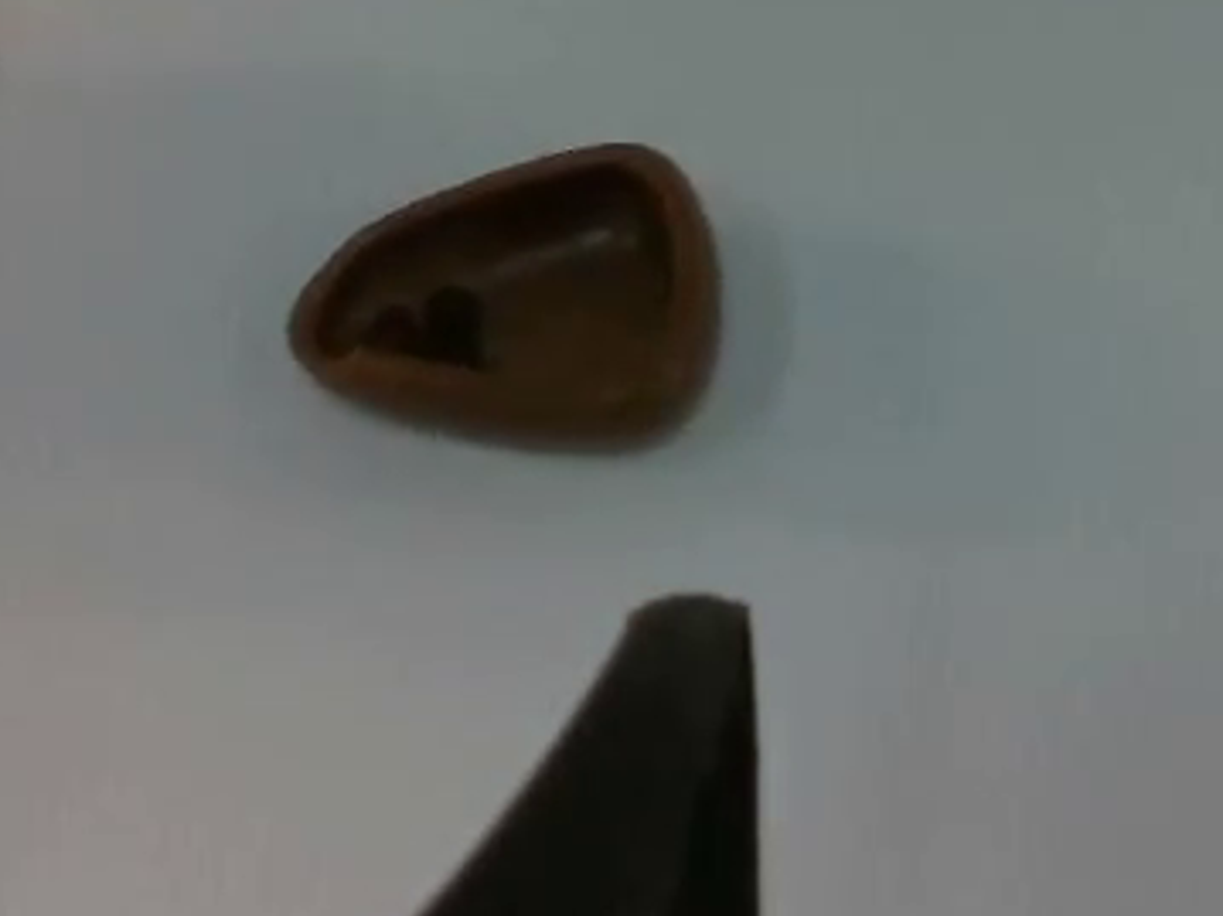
Prompt: I'm curious how wide the cup at (512, 294) is. [cm]
Response: about 6.4 cm

Prompt: Work out how long the cup at (512, 294) is. [cm]
Response: about 9.5 cm

